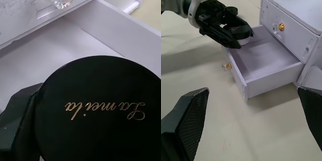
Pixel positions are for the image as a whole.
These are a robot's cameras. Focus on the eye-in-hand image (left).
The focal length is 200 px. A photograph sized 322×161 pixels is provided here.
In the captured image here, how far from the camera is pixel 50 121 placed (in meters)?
0.07

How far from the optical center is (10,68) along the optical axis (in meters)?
0.17

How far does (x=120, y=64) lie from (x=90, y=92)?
18 millimetres

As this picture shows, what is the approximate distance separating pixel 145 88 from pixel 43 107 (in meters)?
0.04

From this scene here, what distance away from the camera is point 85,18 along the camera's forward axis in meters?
0.20

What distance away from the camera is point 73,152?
0.06 meters

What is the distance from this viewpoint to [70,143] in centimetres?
6.5

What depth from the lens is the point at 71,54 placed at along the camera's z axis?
0.19 meters

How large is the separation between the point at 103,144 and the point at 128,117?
13 mm

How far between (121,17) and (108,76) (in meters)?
0.11

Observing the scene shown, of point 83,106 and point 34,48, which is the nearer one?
point 83,106

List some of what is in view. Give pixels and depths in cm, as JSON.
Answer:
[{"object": "black compact", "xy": [106, 122], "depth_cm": 6.8}]

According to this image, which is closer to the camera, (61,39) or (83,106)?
(83,106)

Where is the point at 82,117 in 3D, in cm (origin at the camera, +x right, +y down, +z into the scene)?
(0.1, 1.3, 6.9)

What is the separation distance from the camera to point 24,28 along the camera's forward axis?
0.415 feet

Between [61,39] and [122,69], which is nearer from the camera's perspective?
[122,69]

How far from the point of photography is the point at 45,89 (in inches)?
2.98

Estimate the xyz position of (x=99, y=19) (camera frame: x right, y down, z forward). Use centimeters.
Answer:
(1.8, -5.8, 18.8)
